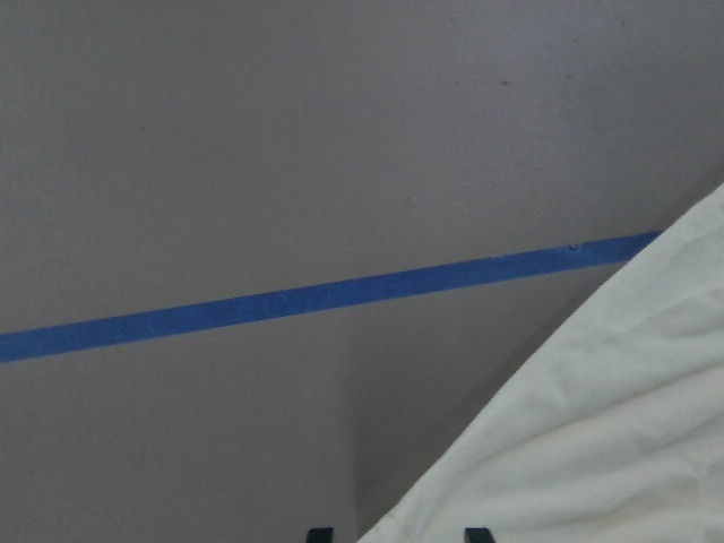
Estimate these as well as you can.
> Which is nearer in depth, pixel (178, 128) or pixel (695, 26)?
pixel (178, 128)
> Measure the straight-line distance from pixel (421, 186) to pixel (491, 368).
7.6 cm
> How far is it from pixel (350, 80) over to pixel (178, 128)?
7.2 cm
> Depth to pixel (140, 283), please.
19.0 cm
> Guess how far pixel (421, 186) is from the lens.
21.0 cm
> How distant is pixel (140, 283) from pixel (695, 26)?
26.8 cm
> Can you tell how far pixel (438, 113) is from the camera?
21.9 cm
